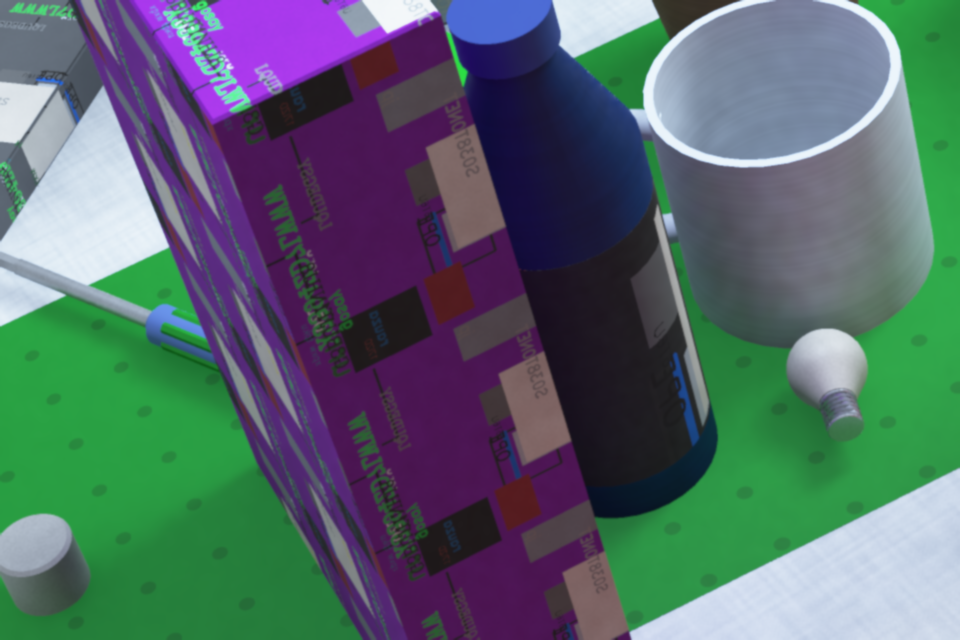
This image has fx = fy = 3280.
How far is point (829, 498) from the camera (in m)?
1.00
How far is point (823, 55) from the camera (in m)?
1.06
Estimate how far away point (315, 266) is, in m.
0.79
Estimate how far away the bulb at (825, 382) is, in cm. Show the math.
Physical size ≈ 3.0 cm
Endpoints: (823, 421), (829, 329)
Size in pixels = √((829 - 823)² + (421 - 329)²) = 92 px
Depth = focal length · physical size / size in pixels = 3280 · 3.0 / 92 = 107.0 cm
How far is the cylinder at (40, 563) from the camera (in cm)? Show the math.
Physical size ≈ 3.2 cm
Endpoints: (19, 520), (64, 609)
Size in pixels = √((64 - 19)² + (609 - 520)²) = 100 px
Depth = focal length · physical size / size in pixels = 3280 · 3.2 / 100 = 105.0 cm
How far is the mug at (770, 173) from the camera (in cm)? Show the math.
Physical size ≈ 7.9 cm
Endpoints: (667, 192), (916, 147)
Size in pixels = √((916 - 667)² + (192 - 147)²) = 253 px
Depth = focal length · physical size / size in pixels = 3280 · 7.9 / 253 = 102.4 cm
